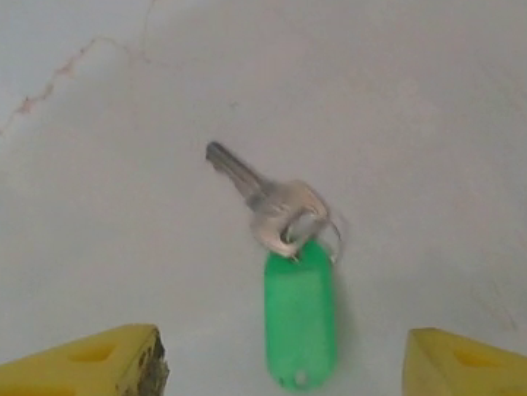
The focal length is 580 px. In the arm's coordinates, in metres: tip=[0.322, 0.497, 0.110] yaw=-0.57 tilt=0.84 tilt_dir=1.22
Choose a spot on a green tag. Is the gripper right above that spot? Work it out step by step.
Green tag: pixel (299, 316)
Going straight down, the gripper lands at: (353, 353)
Gap right in the image: about -0.015 m
Gap up in the image: about 0.011 m
Image right, in the arm's axes = (cos(yaw), sin(yaw)) = (cos(-0.57), sin(-0.57)) = (0.842, -0.540)
Image up, in the arm's axes = (-sin(yaw), cos(yaw)) = (0.540, 0.842)
Move = gap right * image right + gap up * image up = -0.015 * (0.842, -0.540) + 0.011 * (0.540, 0.842) = (-0.007, 0.017) m
Goal = tip + move = (0.322, 0.497) + (-0.007, 0.017) = (0.315, 0.514) m
Length of the move = sqrt((-0.007)^2 + 0.017^2) = 0.018 m
Lined up (within 0.02 m)? 0.018 < 0.02, so yes
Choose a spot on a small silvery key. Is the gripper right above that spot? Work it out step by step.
Small silvery key: pixel (276, 206)
Going straight down, the gripper lands at: (353, 353)
Gap right in the image: about -0.025 m
Gap up in the image: about 0.049 m
Image right, in the arm's axes = (cos(yaw), sin(yaw)) = (cos(-0.57), sin(-0.57)) = (0.842, -0.540)
Image up, in the arm's axes = (-sin(yaw), cos(yaw)) = (0.540, 0.842)
Move = gap right * image right + gap up * image up = -0.025 * (0.842, -0.540) + 0.049 * (0.540, 0.842) = (0.005, 0.055) m
Goal = tip + move = (0.322, 0.497) + (0.005, 0.055) = (0.327, 0.552) m
Length of the move = sqrt(0.005^2 + 0.055^2) = 0.055 m
Lined up (within 0.02 m)? 0.055 >= 0.02, so no
